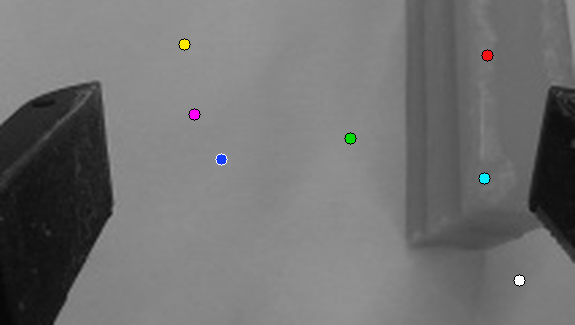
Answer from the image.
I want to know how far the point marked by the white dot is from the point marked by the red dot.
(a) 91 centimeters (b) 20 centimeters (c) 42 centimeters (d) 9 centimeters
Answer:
d
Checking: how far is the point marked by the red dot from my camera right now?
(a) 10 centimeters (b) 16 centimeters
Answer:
b
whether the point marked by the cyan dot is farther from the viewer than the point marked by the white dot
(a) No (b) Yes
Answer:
a
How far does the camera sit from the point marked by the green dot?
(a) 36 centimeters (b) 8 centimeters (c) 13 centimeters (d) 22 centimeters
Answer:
d
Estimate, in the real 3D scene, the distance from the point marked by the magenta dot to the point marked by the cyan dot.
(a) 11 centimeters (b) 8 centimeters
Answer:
a
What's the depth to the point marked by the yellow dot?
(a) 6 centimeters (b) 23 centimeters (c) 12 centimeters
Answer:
b
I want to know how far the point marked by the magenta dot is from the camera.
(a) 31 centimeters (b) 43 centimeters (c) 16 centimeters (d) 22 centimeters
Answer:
d
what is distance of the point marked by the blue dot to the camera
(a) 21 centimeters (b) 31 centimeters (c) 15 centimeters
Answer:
a
